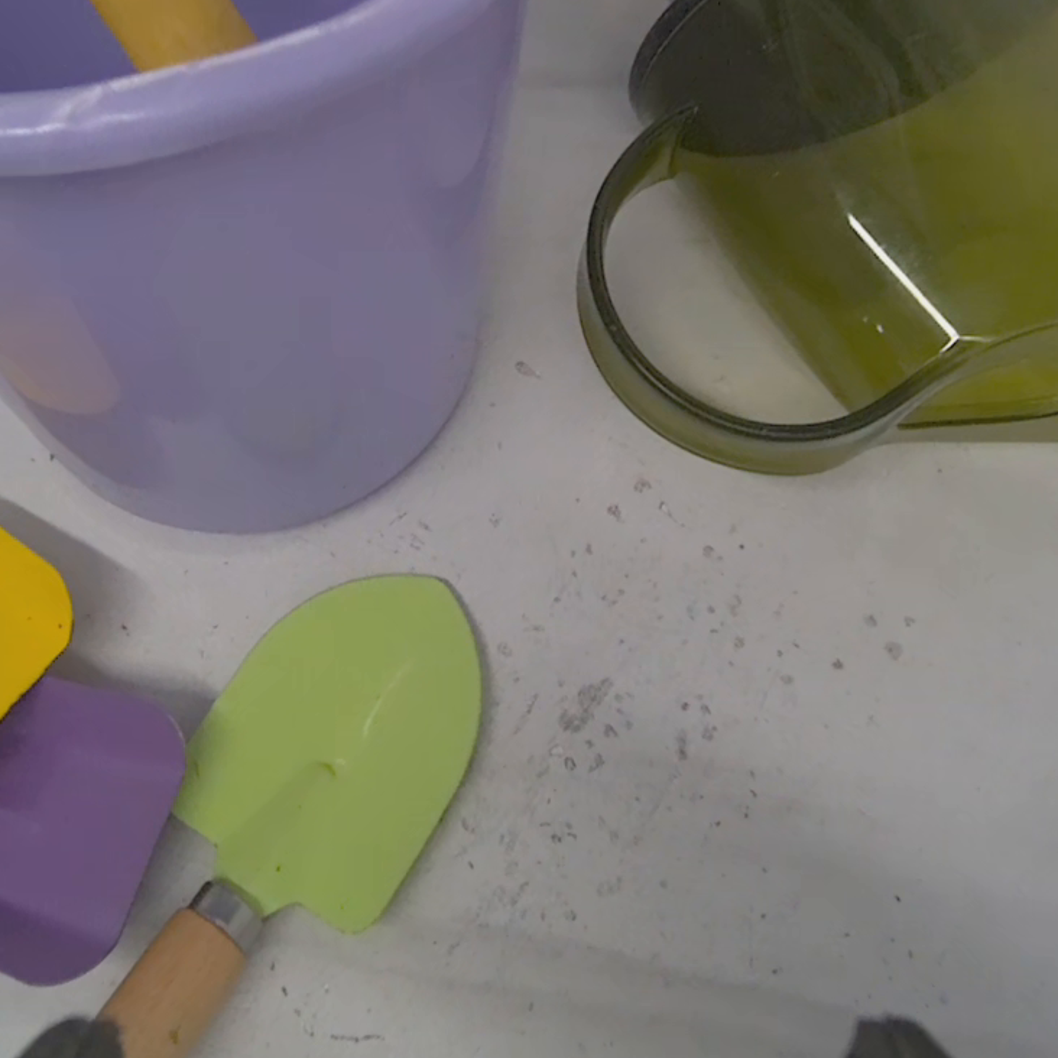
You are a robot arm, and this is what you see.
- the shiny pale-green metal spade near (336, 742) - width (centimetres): 7
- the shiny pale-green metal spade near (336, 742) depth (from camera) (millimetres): 284
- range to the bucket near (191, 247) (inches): 7
